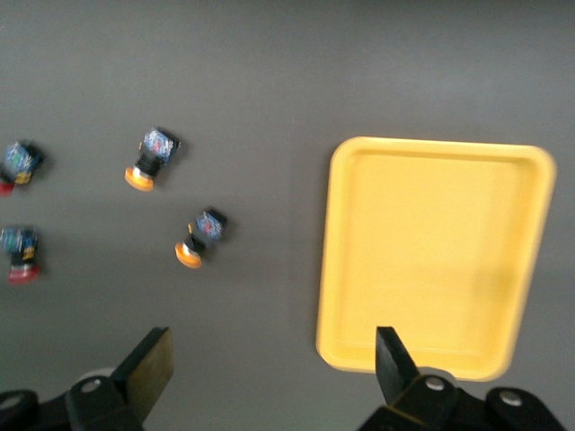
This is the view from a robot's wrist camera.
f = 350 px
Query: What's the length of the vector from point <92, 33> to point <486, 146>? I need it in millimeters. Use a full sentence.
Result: distance from point <92, 33> to point <486, 146> is roughly 507 mm
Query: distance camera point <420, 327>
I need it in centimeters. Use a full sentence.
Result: Along the camera's viewing axis, point <420, 327> is 50.6 cm out.
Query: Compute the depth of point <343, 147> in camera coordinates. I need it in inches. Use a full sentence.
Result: From where the picture was taken, point <343, 147> is about 16.5 in away.
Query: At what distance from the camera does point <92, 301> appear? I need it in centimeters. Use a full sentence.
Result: Point <92, 301> appears at a camera distance of 54.8 cm.
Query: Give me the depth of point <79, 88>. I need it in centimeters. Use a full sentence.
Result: From the viewpoint of this photo, point <79, 88> is 45.9 cm away.
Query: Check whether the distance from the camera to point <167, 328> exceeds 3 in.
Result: Yes.
